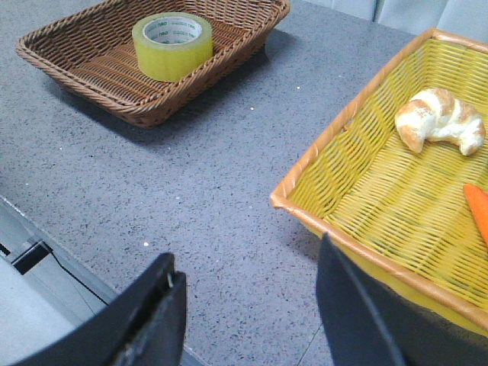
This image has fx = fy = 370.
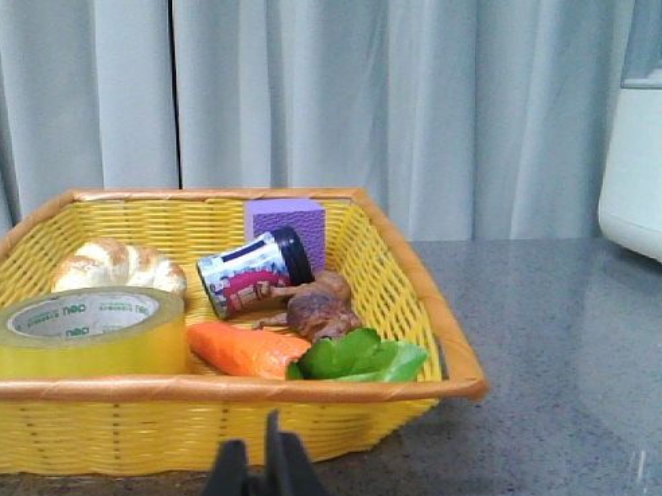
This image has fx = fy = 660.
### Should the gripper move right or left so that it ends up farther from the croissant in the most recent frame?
right

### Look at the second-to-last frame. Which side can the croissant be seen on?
right

